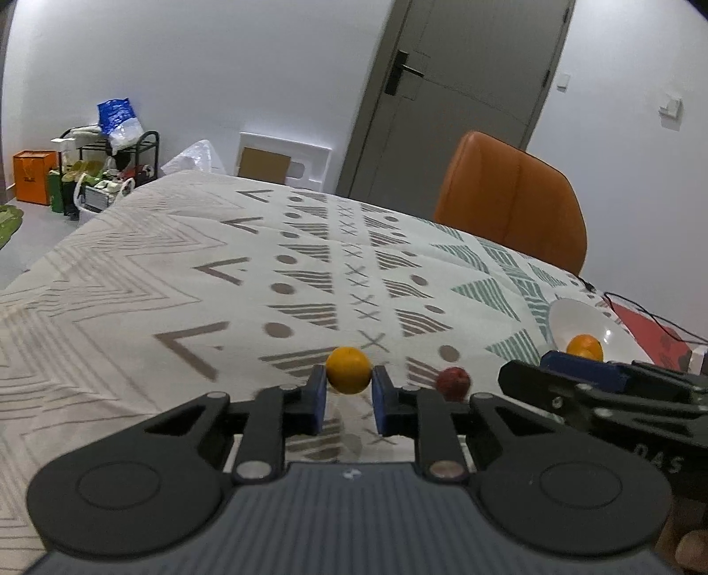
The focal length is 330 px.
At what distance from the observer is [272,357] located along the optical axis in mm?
191

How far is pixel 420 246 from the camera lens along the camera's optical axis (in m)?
0.373

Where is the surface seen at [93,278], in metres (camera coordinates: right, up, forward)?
(-0.196, 0.013, 0.193)

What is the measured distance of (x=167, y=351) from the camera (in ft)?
0.556

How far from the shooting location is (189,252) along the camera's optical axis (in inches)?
9.97

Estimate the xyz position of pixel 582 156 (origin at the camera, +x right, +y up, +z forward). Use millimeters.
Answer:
(990, 594, 1059)

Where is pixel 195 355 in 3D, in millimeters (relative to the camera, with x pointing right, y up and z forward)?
(-91, -35, 174)

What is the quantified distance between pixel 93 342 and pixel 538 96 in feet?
6.394

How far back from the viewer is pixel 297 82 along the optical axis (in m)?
1.308

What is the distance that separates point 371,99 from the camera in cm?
136.4

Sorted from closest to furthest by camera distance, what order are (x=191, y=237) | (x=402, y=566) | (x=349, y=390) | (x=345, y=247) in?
1. (x=402, y=566)
2. (x=349, y=390)
3. (x=191, y=237)
4. (x=345, y=247)

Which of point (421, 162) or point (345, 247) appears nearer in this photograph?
point (345, 247)

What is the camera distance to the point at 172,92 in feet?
4.161

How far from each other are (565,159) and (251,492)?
64.20 inches

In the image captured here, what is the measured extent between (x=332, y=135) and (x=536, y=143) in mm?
1057

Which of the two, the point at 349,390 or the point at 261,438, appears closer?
the point at 261,438

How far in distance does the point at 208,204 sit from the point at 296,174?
1.330 metres

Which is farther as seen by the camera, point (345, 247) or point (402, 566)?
point (345, 247)

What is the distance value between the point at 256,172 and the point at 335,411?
1.560 metres

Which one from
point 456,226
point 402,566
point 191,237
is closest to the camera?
point 402,566

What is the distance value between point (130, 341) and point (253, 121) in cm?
156.3

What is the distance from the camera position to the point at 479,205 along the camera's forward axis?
0.663m

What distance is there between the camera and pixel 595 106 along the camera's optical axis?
946 millimetres
